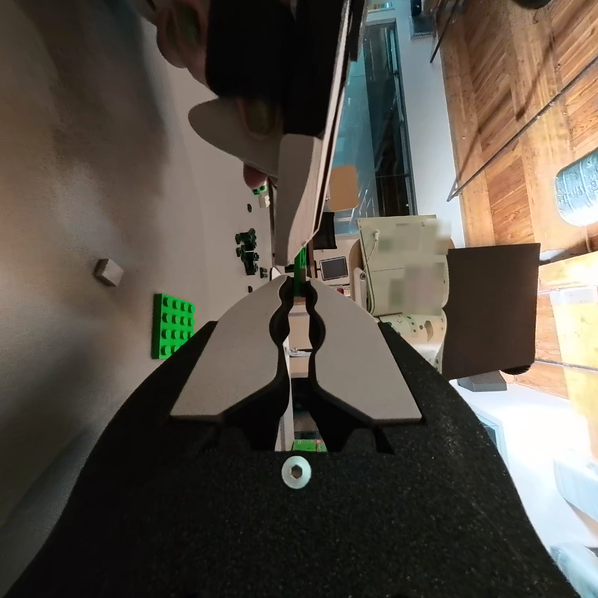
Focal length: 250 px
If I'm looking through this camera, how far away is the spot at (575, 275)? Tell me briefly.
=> That's 2.09 m.
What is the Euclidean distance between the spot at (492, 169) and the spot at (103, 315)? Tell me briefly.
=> Just about 5.02 m.
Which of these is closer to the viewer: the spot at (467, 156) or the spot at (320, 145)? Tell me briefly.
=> That's the spot at (320, 145).
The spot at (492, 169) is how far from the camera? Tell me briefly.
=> It's roughly 3.69 m from the lens.
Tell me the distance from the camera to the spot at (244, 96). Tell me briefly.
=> The camera is 0.09 m from the spot at (244, 96).
